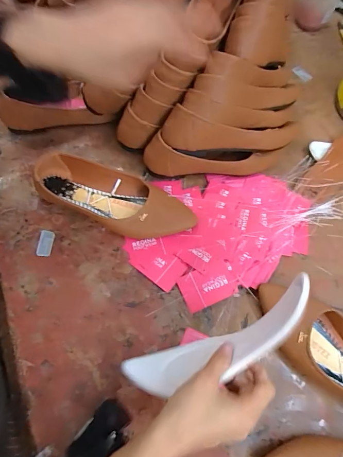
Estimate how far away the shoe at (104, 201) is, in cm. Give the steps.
Edge pixels: (36, 162), (186, 231)
Actual size parallel to the image plane ~ 25.0 cm
Apparent size = sqrt((186 - 36)**2 + (231 - 162)**2) = 165 px
Focal length ~ 330 px
Distance from the camera = focal length * actual size / apparent size = 330 * 25.0 / 165 = 50.0 cm
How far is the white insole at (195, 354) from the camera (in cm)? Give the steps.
Edge pixels: (125, 377), (309, 285)
Actual size parallel to the image plane ~ 22.3 cm
Apparent size = sqrt((309 - 125)**2 + (377 - 285)**2) = 206 px
Distance from the camera = focal length * actual size / apparent size = 330 * 22.3 / 206 = 35.7 cm
